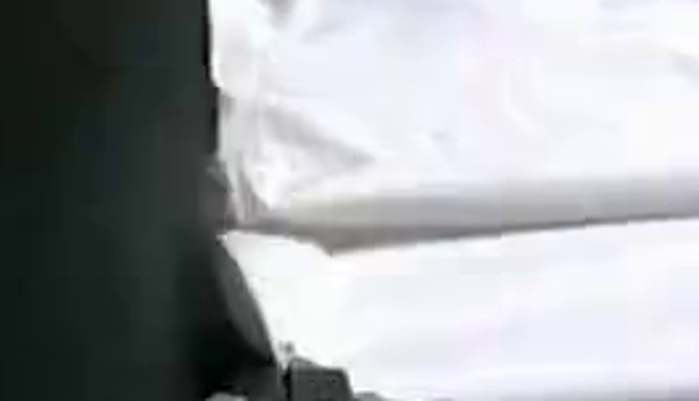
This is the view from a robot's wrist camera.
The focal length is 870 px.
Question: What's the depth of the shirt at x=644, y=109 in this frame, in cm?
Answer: 36.3

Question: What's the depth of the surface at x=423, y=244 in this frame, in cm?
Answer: 30.6

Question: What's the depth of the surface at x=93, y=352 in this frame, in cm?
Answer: 24.3

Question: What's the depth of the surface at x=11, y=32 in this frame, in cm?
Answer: 40.7

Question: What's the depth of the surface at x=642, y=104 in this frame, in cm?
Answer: 36.7

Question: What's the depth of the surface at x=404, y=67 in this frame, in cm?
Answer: 39.1

